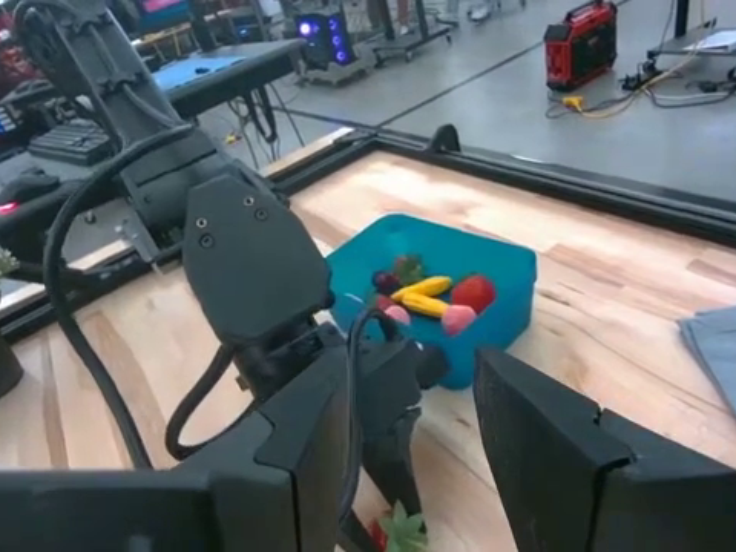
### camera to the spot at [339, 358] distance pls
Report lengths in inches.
3.9 inches.

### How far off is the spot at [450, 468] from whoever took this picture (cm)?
34.9 centimetres.

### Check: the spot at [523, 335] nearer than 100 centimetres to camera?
Yes.

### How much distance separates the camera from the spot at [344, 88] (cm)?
476.7 centimetres.

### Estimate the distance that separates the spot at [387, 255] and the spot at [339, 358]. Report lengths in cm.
44.4 centimetres.

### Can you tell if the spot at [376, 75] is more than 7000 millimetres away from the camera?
No.

